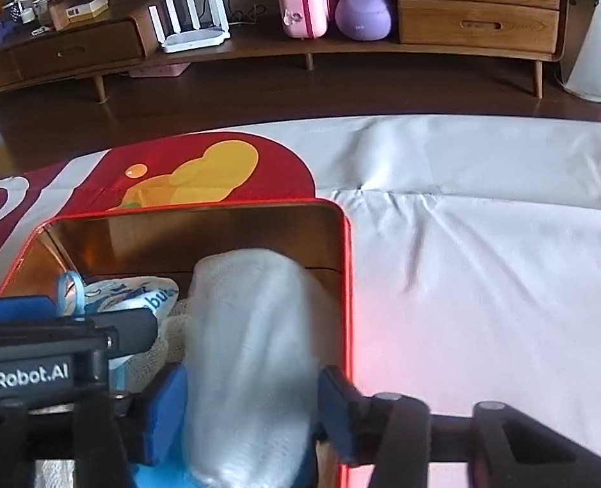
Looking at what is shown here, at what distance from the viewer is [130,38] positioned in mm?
1390

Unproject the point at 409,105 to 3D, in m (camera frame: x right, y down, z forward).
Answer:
(0.322, -0.404, 1.330)

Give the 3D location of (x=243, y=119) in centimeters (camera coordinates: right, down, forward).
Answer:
(-16.5, -37.2, 138.0)

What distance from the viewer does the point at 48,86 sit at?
181.7cm

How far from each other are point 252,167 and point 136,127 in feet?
4.02

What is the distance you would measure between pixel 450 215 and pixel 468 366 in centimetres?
11.1

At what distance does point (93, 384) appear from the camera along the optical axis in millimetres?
129

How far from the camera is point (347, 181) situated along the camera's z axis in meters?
0.34

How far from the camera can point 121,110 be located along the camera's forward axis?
1.55 meters

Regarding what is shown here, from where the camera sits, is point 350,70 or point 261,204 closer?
point 261,204

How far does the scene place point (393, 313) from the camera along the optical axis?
0.25 m

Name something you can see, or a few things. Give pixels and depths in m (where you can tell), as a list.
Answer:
- mask packet (135, 298)
- red-rimmed gold tin box (199, 225): 0.245 m

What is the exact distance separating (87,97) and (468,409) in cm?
184.6

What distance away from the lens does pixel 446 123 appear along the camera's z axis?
379mm

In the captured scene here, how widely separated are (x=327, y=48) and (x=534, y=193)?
1.18m

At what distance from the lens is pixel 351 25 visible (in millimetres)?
1299

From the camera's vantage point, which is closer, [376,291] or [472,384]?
[472,384]

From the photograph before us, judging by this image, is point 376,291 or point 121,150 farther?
point 121,150
